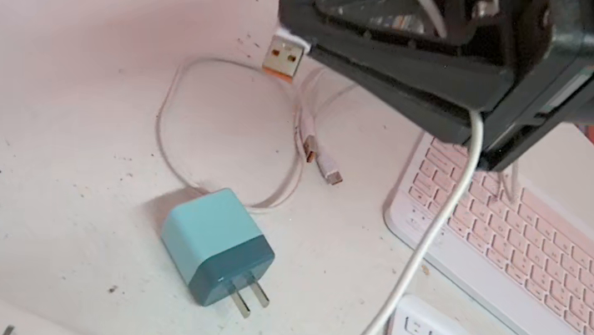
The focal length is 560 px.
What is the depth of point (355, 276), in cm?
33.3
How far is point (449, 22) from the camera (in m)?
0.21
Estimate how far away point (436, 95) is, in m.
0.20
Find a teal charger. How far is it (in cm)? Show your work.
Pixel: (218, 249)
Edge pixels: (182, 278), (261, 232)
Apparent size = √((261 − 182)² + (278 − 232)²) = 91 px
Actual size ≈ 4.4 cm
Distance from the camera = focal length × actual size / apparent size = 560 × 4.4 / 91 = 27.1 cm
